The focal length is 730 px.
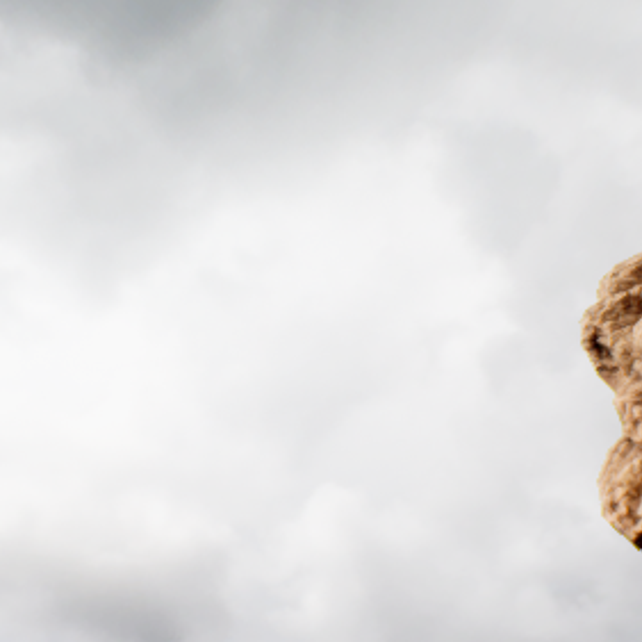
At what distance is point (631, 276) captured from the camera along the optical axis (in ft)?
118

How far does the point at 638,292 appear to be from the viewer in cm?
3512

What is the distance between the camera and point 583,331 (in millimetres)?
36528

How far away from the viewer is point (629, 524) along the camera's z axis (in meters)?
26.0

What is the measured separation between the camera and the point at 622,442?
28.3 metres
